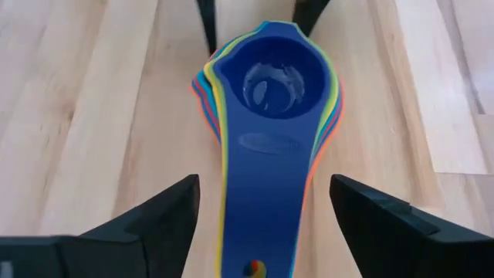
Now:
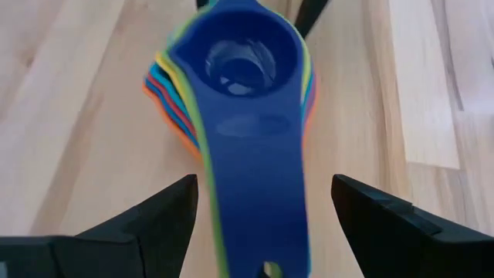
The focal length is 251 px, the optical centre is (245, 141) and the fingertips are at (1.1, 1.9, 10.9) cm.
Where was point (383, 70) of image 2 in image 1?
[401, 84]
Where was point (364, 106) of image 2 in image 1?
[388, 122]
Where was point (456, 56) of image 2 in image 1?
[470, 58]
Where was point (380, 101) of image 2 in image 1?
[402, 116]
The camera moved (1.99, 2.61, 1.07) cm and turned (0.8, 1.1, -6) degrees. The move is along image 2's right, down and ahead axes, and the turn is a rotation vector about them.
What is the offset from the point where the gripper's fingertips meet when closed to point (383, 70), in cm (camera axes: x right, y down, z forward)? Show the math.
Same point in image 1: (401, 84)
Lens distortion: small
Without the rotation = (401, 84) rotated by (-0.8, -1.1, 6) degrees = (399, 104)
Disparity in y = 104 - 70 = 34 px
Pixels from centre = 104 - 141 = -37 px
Depth = (focal length * move down - pixels from centre * move ahead) / disparity = (251 * 2.61 - (-37) * 1.07) / 34 = (655.11 - (-39.59)) / 34 = 694.7 / 34 = 20.4 cm
Right of the camera = (x - centre x) * depth / focal length = (383 - 245) * 20.4 / 251 = 11.2 cm
Down from the camera = (y - centre y) * depth / focal length = (70 - 141) * 20.4 / 251 = -5.8 cm
From the fingertips = (right, down, depth) - fingertips = (11.2, -5.8, 20.4) - (1.1, 1.9, 10.9) = (10.1, -7.7, 9.5) cm
Between the fingers? no
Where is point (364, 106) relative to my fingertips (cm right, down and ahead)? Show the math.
Same point in image 1: (388, 122)
Lens distortion: small
Without the rotation = (388, 122) rotated by (-0.8, -1.1, 6) degrees = (383, 140)
Disparity in y = 140 - 106 = 34 px
Pixels from centre = 140 - 141 = -1 px
Depth = (focal length * move down - pixels from centre * move ahead) / disparity = (251 * 2.61 - (-1) * 1.07) / 34 = (655.11 - (-1.07)) / 34 = 656.18 / 34 = 19.3 cm
Right of the camera = (x - centre x) * depth / focal length = (364 - 245) * 19.3 / 251 = 9.2 cm
Down from the camera = (y - centre y) * depth / focal length = (106 - 141) * 19.3 / 251 = -2.7 cm
From the fingertips = (right, down, depth) - fingertips = (9.2, -2.7, 19.3) - (1.1, 1.9, 10.9) = (8.1, -4.6, 8.4) cm
Between the fingers? no
